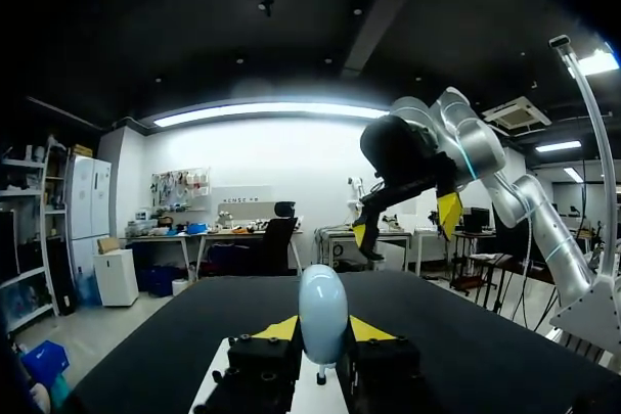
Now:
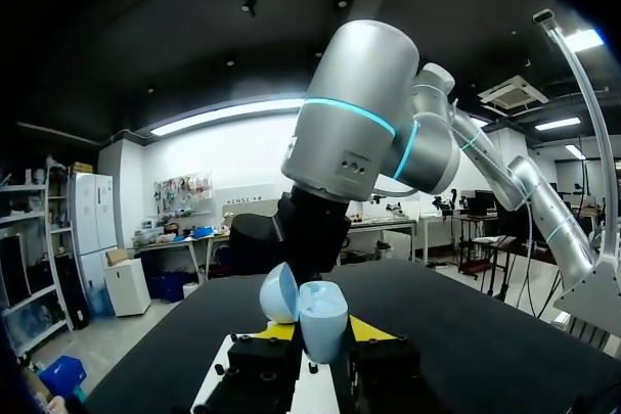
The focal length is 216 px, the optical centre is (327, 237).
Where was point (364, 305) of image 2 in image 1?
[363, 309]
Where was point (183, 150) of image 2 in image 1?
[184, 144]
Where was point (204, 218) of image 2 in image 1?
[199, 214]
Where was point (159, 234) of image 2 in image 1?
[152, 227]
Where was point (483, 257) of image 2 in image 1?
[475, 274]
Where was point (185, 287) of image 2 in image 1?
[174, 283]
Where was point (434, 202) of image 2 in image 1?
[430, 217]
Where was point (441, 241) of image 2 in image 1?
[434, 256]
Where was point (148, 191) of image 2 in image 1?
[146, 182]
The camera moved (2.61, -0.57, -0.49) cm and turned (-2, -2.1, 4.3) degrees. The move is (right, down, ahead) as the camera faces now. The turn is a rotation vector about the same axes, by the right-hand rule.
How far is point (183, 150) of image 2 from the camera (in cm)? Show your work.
Same point in image 1: (184, 144)
Lens distortion: too large to triangulate
Depth: about 273.9 cm
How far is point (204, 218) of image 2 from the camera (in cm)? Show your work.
Same point in image 1: (199, 214)
Lens distortion: too large to triangulate
Depth: about 286.7 cm
